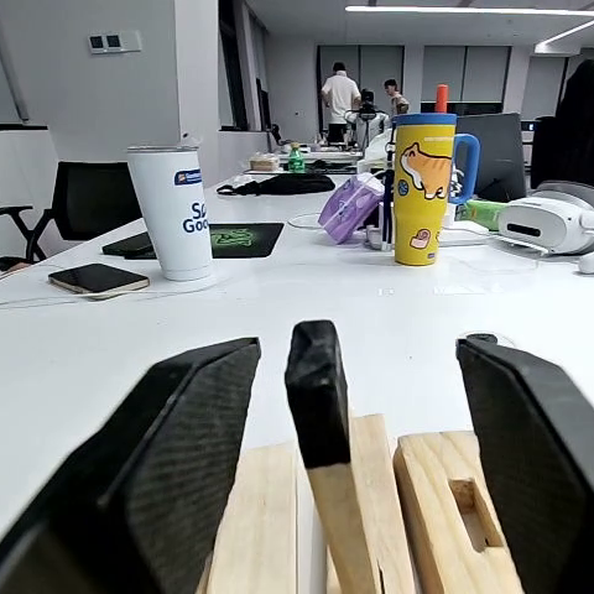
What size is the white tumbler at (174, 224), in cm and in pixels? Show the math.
Actual size ~ 16.6 cm
Endpoints: (160, 147), (184, 280)
Apparent size = sqrt((184 - 160)**2 + (280 - 147)**2) = 135 px
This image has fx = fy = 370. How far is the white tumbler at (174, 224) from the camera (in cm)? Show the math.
Distance from the camera = focal length * actual size / apparent size = 370 * 16.6 / 135 = 45.5 cm
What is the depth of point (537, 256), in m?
0.62
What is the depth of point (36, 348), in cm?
35.4
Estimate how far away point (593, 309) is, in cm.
43.0
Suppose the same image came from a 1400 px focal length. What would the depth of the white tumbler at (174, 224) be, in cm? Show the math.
Distance from the camera = focal length * actual size / apparent size = 1400 * 16.6 / 135 = 172.1 cm
